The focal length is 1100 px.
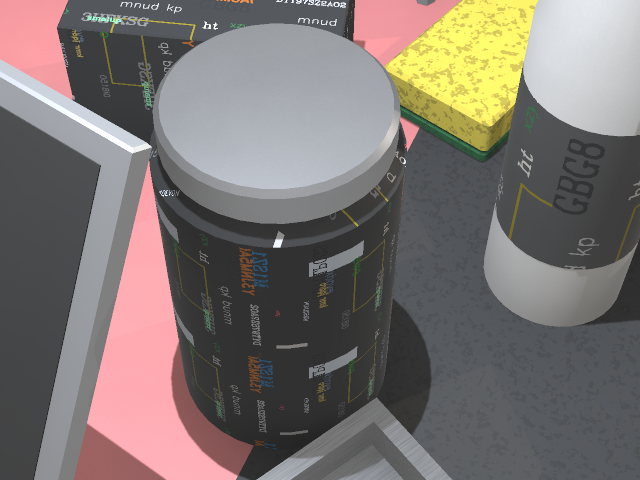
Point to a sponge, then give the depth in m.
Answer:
[466,73], 0.522 m

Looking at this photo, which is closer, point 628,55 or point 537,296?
point 628,55

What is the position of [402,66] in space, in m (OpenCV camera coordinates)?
(0.039, -0.083, 0.525)

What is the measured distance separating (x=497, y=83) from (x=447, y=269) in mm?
98

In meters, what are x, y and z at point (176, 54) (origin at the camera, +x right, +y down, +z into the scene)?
(-0.062, -0.080, 0.477)

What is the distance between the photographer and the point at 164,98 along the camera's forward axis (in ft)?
1.09

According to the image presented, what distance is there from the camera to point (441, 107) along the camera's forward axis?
516 millimetres

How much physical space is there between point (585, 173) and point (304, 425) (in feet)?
0.45

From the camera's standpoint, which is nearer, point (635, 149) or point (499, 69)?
point (635, 149)

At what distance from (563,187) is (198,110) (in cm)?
14.4

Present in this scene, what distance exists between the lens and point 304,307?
0.35 meters

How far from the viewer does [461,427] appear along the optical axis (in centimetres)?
43.3

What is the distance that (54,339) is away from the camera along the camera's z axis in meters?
0.32

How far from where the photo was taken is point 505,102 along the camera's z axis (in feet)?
1.67

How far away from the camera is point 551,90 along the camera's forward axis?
374 millimetres

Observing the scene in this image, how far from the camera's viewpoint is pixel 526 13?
1.803ft

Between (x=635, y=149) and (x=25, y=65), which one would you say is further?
(x=25, y=65)

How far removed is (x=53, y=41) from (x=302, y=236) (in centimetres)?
30.3
